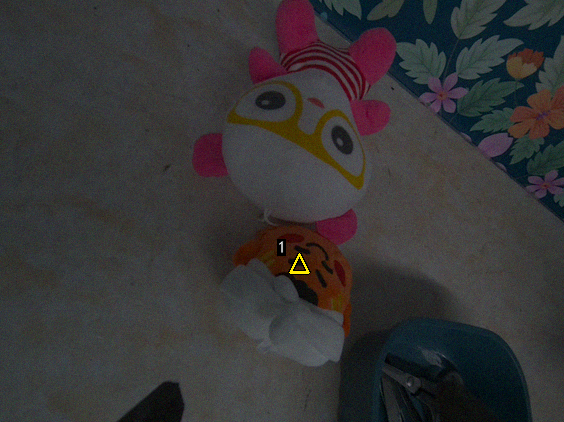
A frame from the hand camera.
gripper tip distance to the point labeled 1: 10 centimeters
